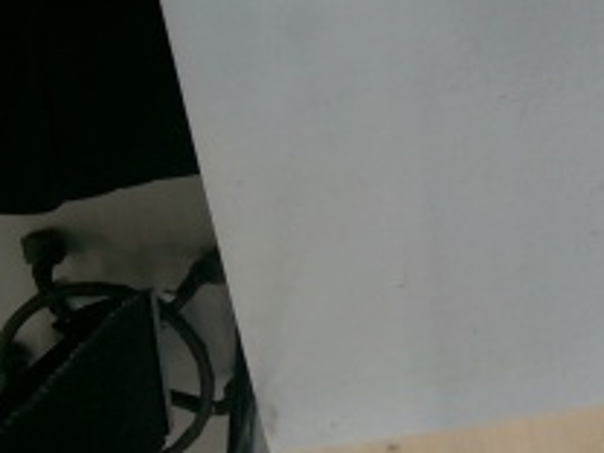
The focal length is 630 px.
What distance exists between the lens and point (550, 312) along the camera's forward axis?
1.210ft

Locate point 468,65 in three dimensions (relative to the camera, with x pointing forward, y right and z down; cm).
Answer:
(33.4, 8.9, -8.6)

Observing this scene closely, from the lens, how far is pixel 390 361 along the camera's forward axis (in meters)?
0.38

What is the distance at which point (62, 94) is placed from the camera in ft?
1.56

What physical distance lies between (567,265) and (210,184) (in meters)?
0.21

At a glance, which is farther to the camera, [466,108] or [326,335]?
[326,335]

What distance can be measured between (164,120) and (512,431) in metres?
0.34

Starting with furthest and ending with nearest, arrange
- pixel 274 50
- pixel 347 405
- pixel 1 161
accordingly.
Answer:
pixel 1 161, pixel 347 405, pixel 274 50

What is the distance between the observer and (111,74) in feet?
1.55

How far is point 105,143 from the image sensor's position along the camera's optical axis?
496mm

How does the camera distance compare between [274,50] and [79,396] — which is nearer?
[79,396]

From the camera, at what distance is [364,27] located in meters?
0.33

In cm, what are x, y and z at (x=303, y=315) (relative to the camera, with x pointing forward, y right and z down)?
(37.9, 0.2, 5.3)

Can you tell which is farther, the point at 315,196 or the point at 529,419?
the point at 529,419

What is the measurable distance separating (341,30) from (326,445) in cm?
25.4

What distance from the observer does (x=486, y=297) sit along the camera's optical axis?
0.37 meters

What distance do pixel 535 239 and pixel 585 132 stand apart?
0.218ft

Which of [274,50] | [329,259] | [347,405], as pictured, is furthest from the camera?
[347,405]

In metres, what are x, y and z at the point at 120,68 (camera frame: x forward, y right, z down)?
(0.473, -0.124, -0.110)

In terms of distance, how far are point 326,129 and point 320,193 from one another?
3.5 centimetres

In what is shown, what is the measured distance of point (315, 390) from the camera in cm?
39.3

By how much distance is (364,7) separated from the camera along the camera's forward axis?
330 millimetres

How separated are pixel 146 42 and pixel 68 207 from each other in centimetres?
72.9
